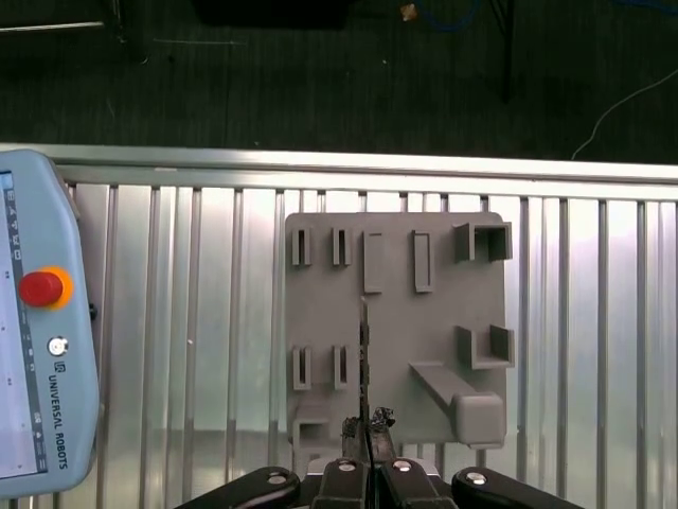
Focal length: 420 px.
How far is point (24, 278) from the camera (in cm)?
33.2
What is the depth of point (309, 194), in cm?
40.2
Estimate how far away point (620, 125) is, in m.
1.25
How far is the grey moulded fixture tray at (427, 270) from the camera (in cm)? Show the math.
Physical span ≈ 21.5 cm
Edges: (397, 213), (402, 442)
Apparent span = √((402 − 397)² + (442 − 213)²) = 229 px
Distance from the camera = focal length × physical span / apparent span = 420 × 21.5 / 229 = 39.4 cm
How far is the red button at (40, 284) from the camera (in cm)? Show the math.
Physical span ≈ 2.8 cm
Edges: (40, 271), (40, 306)
Apparent span = 306 − 271 = 35 px
Distance from the camera = focal length × physical span / apparent span = 420 × 2.8 / 35 = 33.6 cm
